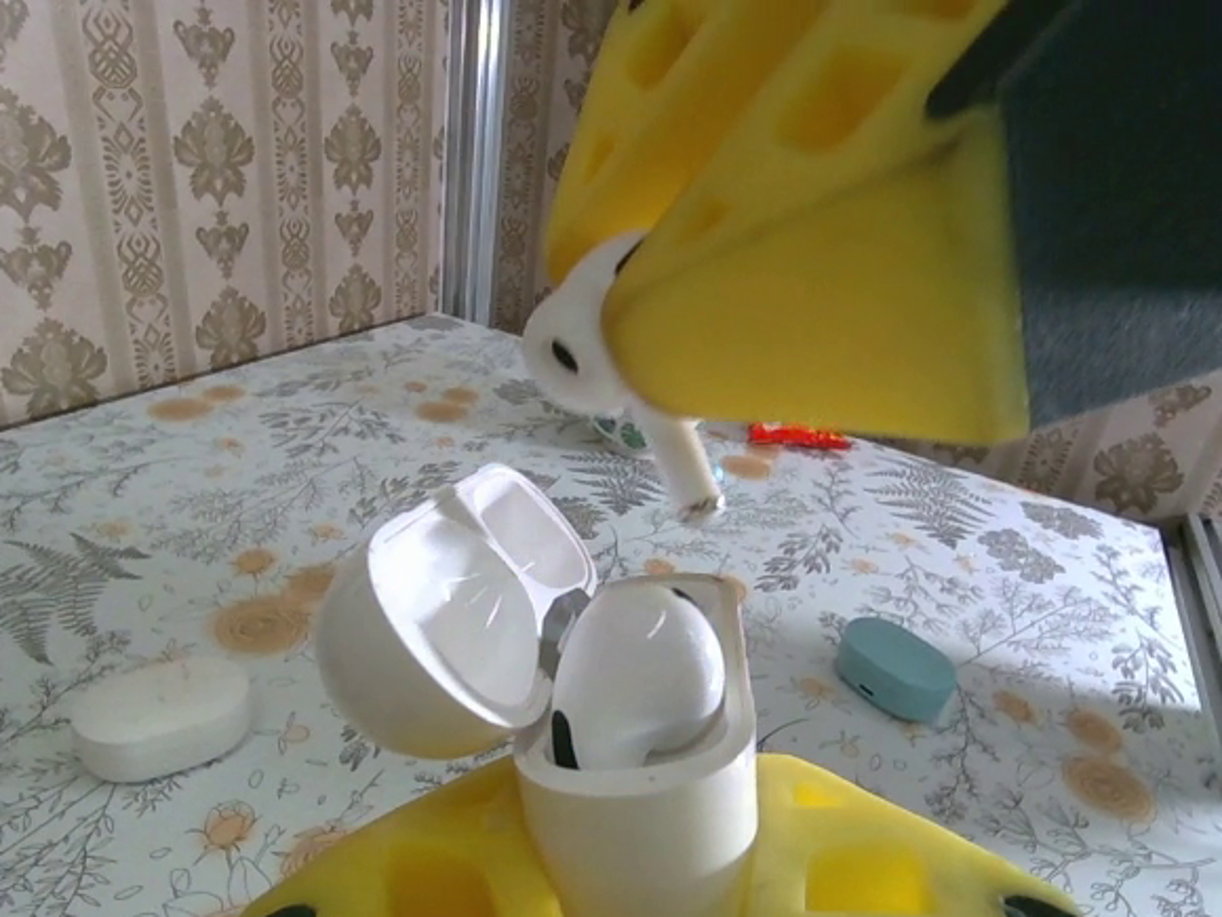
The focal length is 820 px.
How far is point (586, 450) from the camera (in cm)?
61.9
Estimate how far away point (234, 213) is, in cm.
63.4
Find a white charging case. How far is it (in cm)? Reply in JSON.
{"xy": [641, 844], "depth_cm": 6.4}
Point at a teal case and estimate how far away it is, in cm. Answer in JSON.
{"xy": [896, 669], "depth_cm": 39.5}
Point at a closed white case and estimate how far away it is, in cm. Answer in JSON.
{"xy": [159, 719], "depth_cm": 29.4}
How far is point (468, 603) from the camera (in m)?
0.07
